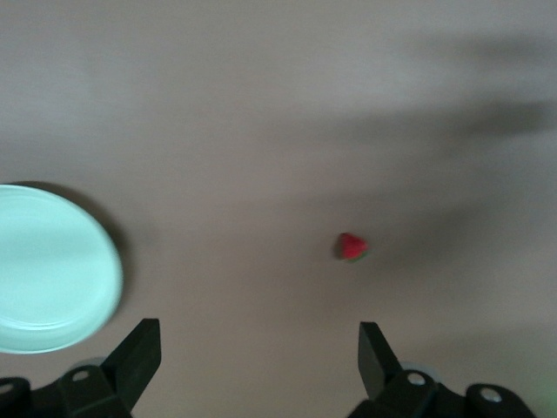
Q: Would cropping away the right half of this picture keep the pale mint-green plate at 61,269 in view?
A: Yes
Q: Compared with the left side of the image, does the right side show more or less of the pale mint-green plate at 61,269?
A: Less
